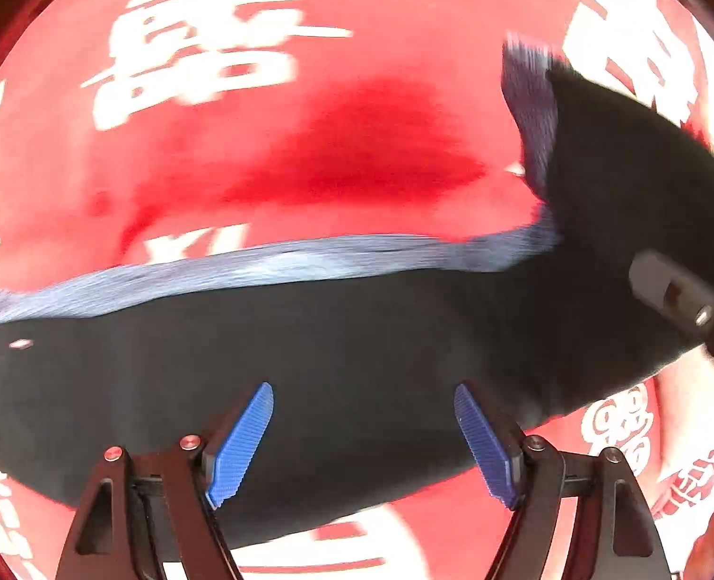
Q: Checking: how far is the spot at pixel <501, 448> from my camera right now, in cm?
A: 6.5 cm
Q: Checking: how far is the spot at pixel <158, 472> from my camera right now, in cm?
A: 5.3 cm
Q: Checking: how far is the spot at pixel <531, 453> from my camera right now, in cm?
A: 6.1 cm
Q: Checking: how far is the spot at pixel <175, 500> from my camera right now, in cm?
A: 4.4 cm
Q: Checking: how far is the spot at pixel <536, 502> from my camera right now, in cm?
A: 4.4 cm
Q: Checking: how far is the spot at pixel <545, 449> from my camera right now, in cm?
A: 6.1 cm
